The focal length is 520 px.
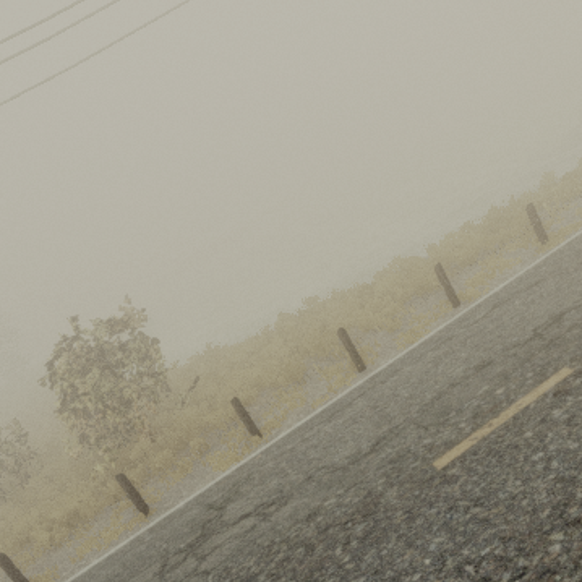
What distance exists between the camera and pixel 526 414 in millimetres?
6446

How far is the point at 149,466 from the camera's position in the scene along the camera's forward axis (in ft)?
37.7

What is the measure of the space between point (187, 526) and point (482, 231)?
10.6 m

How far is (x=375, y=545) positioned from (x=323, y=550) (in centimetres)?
70

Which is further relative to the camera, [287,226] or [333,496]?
[287,226]

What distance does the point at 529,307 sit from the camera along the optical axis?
29.7ft

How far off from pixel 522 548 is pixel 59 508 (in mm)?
10131

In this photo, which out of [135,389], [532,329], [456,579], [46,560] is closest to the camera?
[456,579]

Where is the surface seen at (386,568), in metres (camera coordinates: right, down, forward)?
(1.01, 2.92, 5.35)

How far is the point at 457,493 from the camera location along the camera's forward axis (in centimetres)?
581

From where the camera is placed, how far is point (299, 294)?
72.7 feet

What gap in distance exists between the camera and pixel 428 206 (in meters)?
24.6

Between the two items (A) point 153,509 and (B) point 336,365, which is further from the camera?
(B) point 336,365

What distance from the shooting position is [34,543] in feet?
35.0

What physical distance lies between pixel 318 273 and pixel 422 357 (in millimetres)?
14840

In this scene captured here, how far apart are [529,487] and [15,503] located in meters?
13.8

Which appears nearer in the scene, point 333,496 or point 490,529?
point 490,529

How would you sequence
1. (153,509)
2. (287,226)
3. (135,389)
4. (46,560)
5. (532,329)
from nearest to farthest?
(532,329) → (153,509) → (46,560) → (135,389) → (287,226)

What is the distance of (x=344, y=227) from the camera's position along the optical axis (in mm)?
32658

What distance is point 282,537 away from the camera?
6.70 meters

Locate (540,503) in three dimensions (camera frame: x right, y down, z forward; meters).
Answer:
(2.49, 2.13, 5.12)
